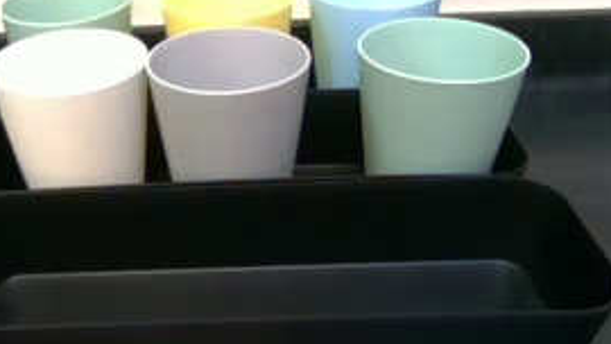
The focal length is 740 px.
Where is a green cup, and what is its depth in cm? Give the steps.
Location: (422, 91)
Opposite edges: (363, 96), (517, 96)
Apparent span = 517 - 363 = 154 px
Real span ≈ 7.1 cm
Distance = focal length × real span / apparent span = 740 × 7.1 / 154 = 34.1 cm
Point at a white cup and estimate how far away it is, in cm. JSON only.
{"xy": [84, 62], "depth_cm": 38.9}
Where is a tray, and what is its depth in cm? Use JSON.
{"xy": [383, 281], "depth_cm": 34.4}
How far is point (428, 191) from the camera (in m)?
0.335
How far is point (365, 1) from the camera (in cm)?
47.0
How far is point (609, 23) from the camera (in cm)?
50.3
